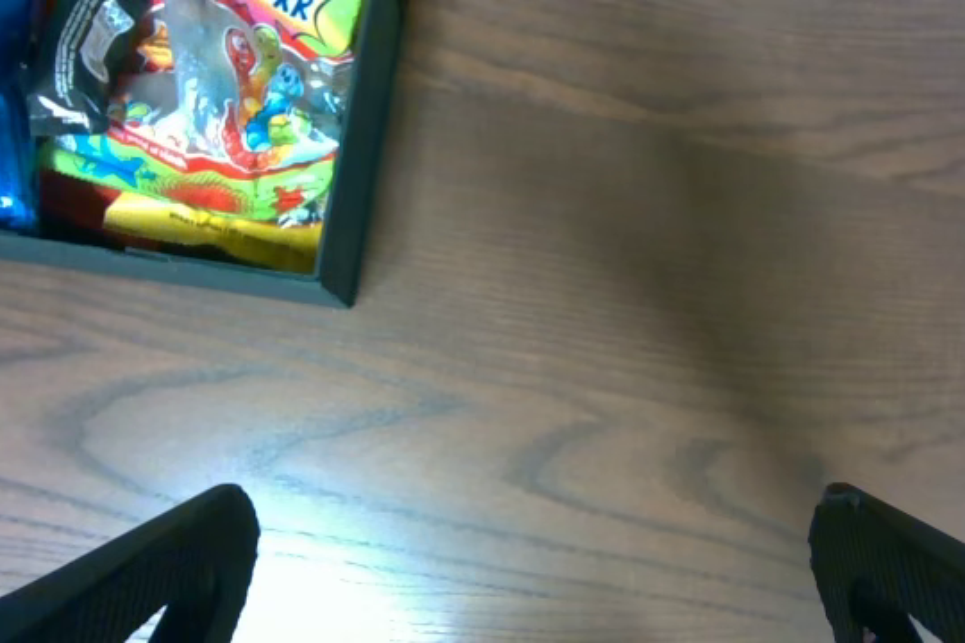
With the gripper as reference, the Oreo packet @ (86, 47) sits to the left.
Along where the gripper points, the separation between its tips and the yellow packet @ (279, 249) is 8 inches.
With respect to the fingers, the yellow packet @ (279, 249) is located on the left.
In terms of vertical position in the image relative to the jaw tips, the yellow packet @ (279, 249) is further up.
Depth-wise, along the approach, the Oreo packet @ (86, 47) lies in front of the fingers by 8 inches.
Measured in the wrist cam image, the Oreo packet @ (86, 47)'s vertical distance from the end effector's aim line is 3 inches up.
